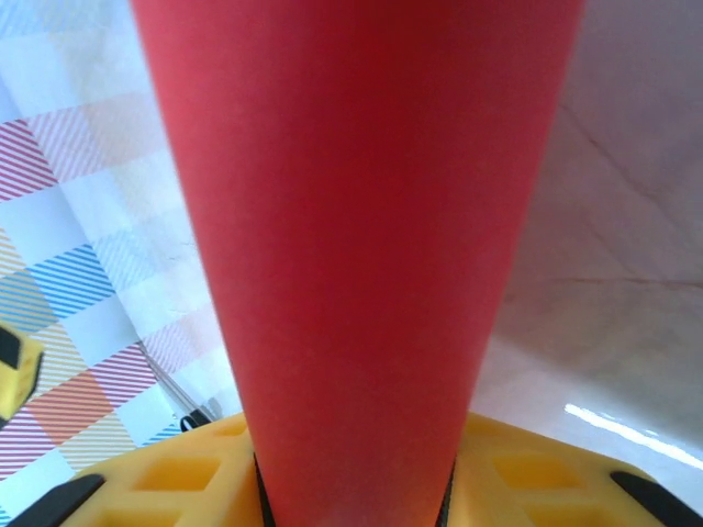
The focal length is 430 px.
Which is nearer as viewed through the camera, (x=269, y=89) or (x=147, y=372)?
(x=269, y=89)

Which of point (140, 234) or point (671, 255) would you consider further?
point (140, 234)

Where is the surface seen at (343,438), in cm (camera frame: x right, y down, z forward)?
(0.0, 2.3, 5.7)

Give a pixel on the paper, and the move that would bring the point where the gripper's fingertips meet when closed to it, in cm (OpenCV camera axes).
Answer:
(363, 220), offset (0.0, -3.9, -5.2)

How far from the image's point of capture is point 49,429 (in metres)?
0.62

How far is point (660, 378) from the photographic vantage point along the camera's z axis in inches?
3.09

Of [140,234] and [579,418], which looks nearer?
[579,418]

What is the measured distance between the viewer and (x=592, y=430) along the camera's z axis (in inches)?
3.77

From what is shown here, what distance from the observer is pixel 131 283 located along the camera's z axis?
471mm

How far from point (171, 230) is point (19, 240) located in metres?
0.43

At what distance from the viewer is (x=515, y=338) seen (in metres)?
0.10

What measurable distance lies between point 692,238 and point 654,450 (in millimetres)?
48

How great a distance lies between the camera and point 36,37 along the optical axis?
0.959ft

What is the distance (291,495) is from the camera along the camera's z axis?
0.223 feet

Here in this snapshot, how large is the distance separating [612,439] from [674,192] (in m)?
0.06

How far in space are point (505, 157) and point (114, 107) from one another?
254mm

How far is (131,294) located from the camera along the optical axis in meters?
0.51

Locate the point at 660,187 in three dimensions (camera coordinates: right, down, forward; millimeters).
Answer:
(48, -12, 65)
